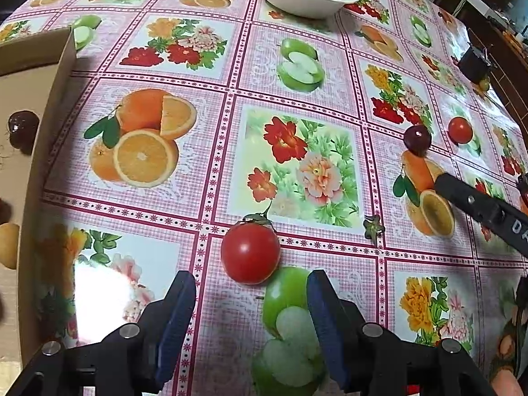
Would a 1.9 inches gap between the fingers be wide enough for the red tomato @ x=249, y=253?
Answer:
yes
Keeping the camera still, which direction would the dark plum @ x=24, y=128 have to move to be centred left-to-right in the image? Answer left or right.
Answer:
right
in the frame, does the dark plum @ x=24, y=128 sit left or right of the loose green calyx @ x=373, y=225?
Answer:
left
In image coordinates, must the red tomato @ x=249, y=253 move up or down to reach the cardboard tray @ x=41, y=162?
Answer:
up
